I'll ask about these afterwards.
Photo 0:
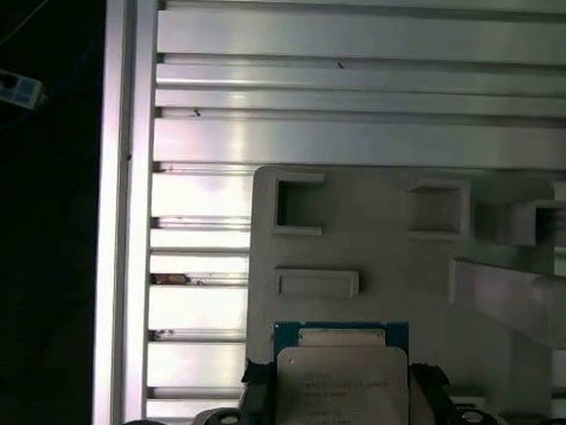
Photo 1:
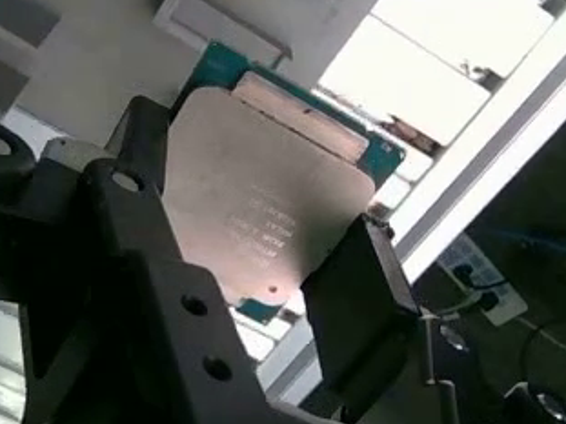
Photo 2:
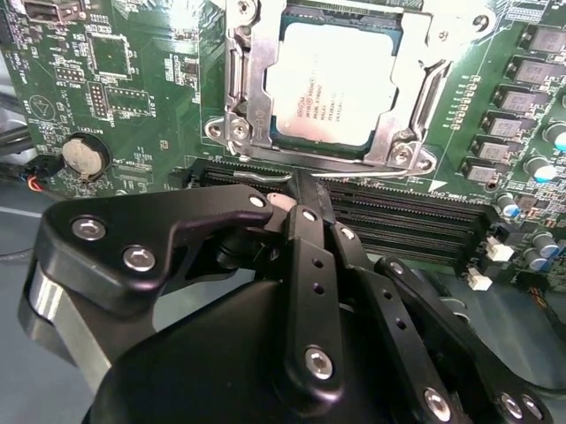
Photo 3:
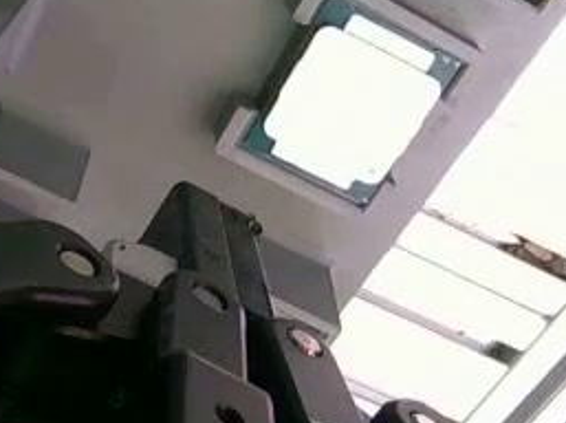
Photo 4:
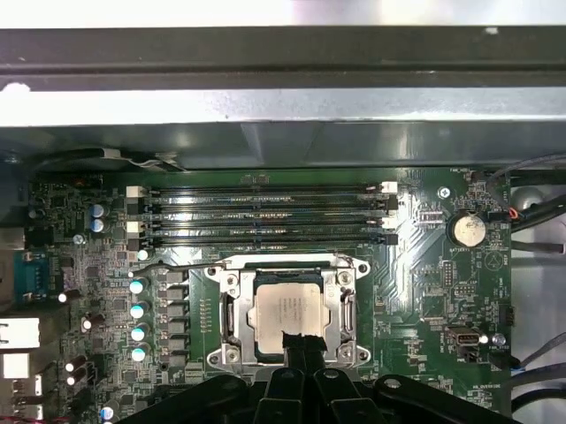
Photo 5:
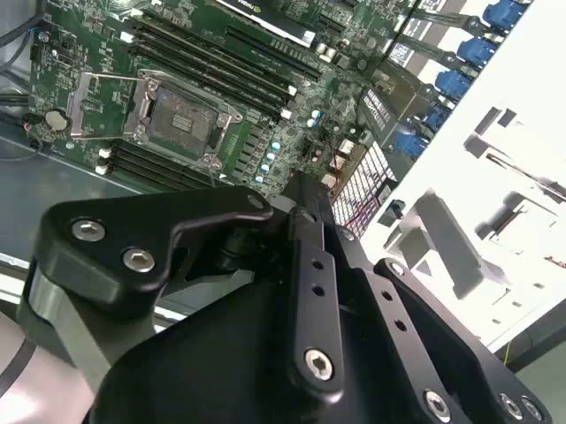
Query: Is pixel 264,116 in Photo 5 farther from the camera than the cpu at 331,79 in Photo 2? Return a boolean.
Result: true
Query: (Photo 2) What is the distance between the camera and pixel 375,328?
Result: 86 mm
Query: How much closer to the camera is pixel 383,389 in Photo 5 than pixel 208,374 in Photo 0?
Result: 260 mm
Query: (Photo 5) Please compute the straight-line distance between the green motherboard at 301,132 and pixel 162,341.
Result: 301 mm
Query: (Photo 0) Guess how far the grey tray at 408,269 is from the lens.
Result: 324 mm
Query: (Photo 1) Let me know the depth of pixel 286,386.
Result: 423 mm
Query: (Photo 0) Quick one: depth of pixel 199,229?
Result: 337 mm
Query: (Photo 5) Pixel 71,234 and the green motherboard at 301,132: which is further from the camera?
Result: the green motherboard at 301,132
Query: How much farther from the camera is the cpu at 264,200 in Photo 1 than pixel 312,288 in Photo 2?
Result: 65 mm
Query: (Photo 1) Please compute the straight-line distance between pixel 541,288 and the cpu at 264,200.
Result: 1351 mm
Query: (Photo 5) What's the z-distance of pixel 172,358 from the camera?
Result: 61 mm
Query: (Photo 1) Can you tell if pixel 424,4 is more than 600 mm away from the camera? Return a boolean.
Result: false
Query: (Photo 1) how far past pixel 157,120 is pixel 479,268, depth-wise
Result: 1231 mm
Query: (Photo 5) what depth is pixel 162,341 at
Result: 64 mm
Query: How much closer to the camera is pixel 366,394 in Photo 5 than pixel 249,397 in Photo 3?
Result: 31 mm
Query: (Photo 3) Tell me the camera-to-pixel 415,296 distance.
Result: 333 mm
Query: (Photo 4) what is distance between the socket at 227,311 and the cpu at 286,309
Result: 37 mm
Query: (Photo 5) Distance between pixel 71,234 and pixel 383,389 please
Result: 72 mm
